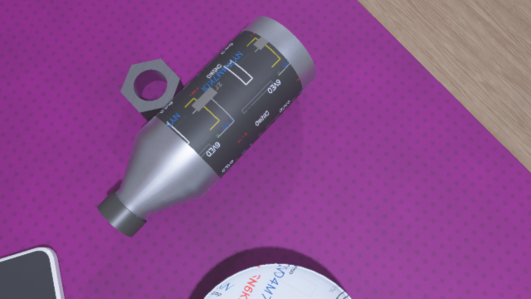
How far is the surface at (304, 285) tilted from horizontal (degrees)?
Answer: 40°.
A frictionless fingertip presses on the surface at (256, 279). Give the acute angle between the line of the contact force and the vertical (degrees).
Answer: 43°.
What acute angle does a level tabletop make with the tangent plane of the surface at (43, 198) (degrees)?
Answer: 0°.
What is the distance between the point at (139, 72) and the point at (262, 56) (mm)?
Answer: 100 millimetres.
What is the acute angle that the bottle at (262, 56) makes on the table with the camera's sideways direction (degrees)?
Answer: 48°.
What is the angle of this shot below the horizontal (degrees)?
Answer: 76°.
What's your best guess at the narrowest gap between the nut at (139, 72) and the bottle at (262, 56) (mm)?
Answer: 6 millimetres.
